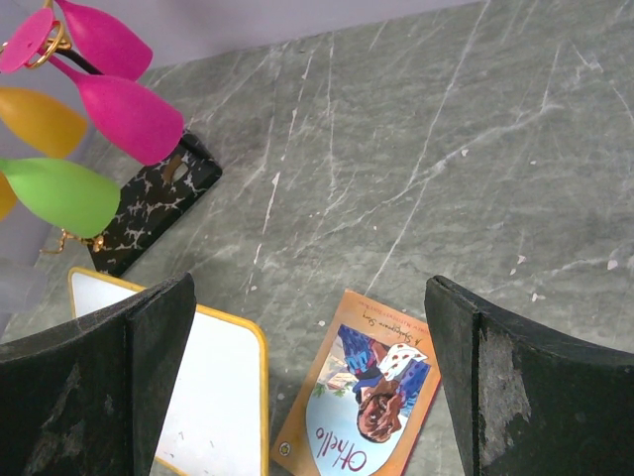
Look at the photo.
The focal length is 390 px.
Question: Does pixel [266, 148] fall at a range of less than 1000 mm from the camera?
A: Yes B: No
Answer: A

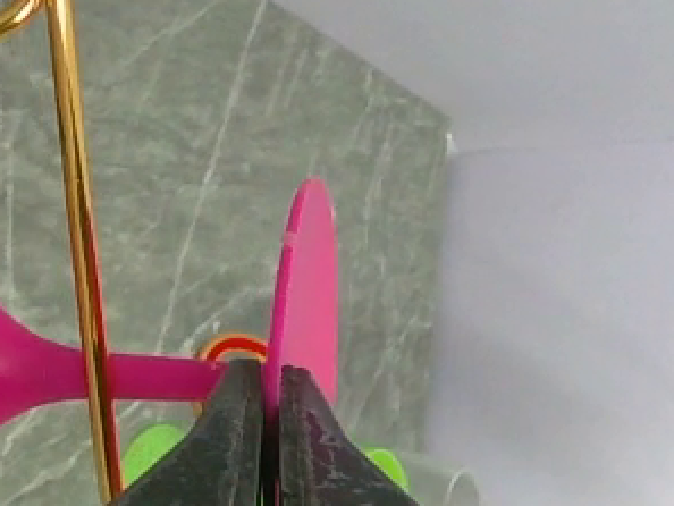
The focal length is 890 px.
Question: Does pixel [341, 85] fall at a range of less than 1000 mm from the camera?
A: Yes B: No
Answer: A

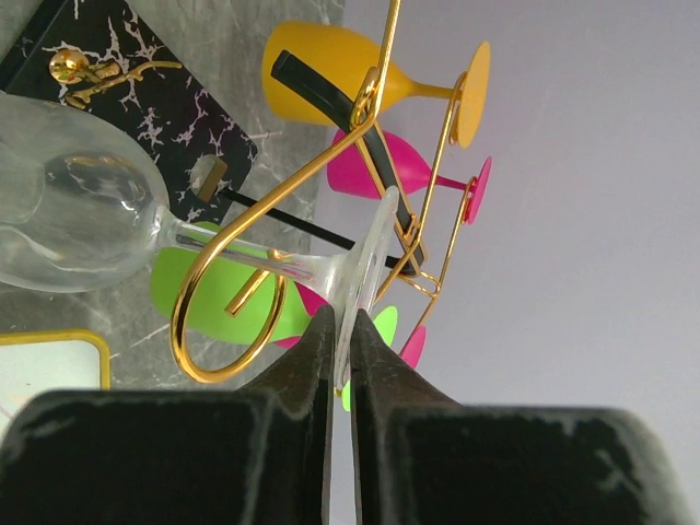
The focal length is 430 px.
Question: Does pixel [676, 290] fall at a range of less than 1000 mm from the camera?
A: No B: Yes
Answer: B

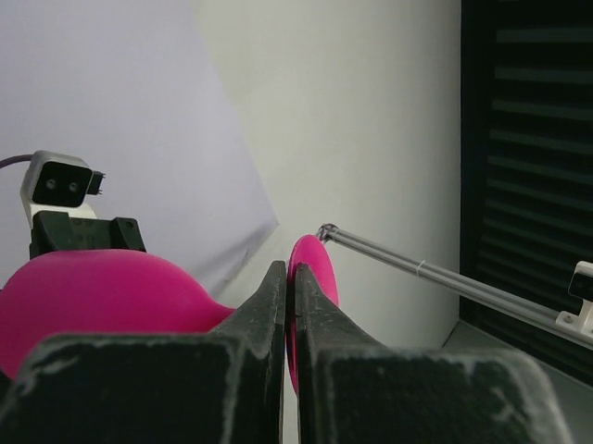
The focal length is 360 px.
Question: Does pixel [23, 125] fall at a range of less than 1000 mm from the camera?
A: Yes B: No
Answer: A

